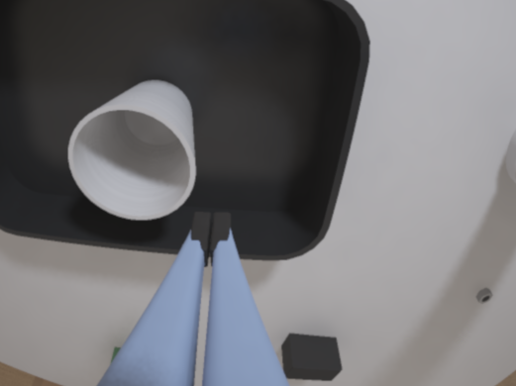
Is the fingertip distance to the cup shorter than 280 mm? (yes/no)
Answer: yes
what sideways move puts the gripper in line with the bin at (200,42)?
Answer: 17 mm to the left
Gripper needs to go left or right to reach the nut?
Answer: right
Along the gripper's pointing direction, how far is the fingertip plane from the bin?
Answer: 144 mm
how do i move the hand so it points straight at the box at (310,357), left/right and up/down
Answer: 90 mm to the right / 306 mm down
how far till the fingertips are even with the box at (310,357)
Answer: 114 mm
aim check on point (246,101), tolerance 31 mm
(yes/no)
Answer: yes
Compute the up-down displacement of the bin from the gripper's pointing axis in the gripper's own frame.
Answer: 40 mm up
